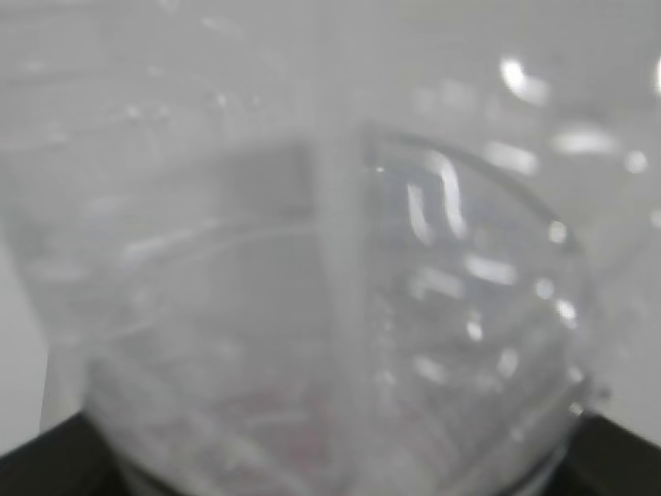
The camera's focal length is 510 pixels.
Q1. Distance of the surface at <4, 351> from the lens, in cm? A rough figure will do.
A1. 35

Q2. Which is the closer of the two, the surface at <130, 25> or the surface at <1, 382>?
A2. surface at <1, 382>

Q3. From the camera, how far is the surface at <70, 22>, in cm? A rough figure will do.
A3. 39

Q4. How far back from the lens is the surface at <3, 379>, in cm? A rough figure will do.
A4. 34

Q5. The surface at <130, 25> is how far from the surface at <70, 22>, in cm? A rough figure will do.
A5. 4

